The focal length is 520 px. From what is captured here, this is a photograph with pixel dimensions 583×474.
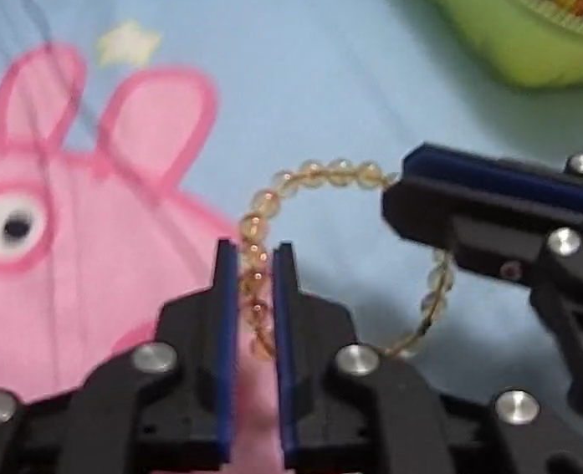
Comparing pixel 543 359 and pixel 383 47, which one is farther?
pixel 383 47

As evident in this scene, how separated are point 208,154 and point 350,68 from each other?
76mm

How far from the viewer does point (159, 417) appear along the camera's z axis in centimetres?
7.5

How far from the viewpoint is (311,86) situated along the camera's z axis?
19.9 centimetres

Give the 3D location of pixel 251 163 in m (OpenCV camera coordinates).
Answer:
(-0.014, -0.025, 0.175)

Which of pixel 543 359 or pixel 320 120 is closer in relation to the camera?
pixel 543 359

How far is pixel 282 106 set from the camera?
7.49 inches

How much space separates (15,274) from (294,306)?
91 mm

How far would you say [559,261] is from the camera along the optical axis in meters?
0.095

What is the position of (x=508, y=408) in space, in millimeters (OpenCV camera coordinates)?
(34, 28, 73)

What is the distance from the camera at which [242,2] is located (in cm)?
21.8

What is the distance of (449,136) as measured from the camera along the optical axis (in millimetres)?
199

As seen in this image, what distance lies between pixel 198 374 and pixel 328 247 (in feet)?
0.293

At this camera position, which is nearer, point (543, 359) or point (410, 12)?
point (543, 359)

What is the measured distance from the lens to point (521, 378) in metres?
0.153

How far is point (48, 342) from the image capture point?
13.3cm

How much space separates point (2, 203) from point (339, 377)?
12.5 centimetres

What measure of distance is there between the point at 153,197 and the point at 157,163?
0.044 ft

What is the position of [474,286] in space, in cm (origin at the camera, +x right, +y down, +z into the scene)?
(6.2, 1.8, 16.7)

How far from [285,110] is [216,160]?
36 mm

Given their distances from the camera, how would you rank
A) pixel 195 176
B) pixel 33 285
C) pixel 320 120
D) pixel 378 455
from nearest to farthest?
pixel 378 455
pixel 33 285
pixel 195 176
pixel 320 120

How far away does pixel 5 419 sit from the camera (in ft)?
0.213

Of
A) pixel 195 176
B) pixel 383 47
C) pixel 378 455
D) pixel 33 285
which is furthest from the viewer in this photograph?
pixel 383 47
